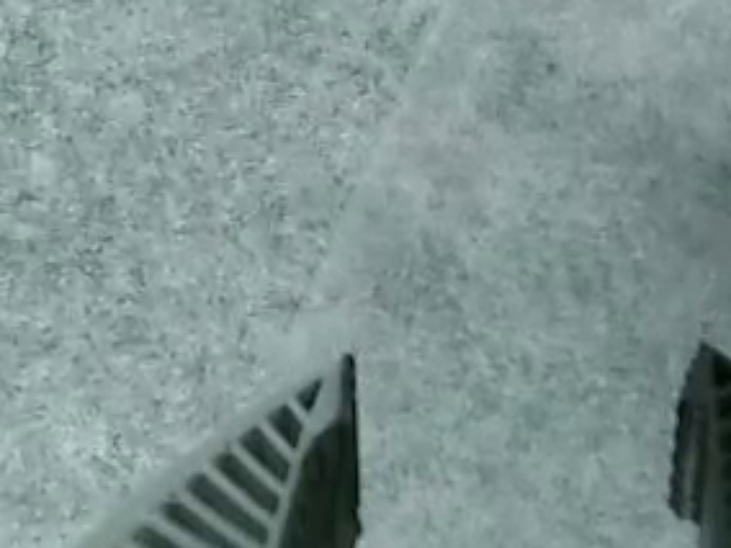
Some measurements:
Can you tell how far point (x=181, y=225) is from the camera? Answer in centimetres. Around 23.5 centimetres.
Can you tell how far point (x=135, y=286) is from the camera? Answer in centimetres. Around 23.6 centimetres.
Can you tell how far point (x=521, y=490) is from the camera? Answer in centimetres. Around 22.5 centimetres.
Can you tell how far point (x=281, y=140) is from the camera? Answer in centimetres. Around 23.1 centimetres.
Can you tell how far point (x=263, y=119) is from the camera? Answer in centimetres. Around 23.2 centimetres.
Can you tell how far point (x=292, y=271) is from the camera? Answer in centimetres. Around 23.1 centimetres.
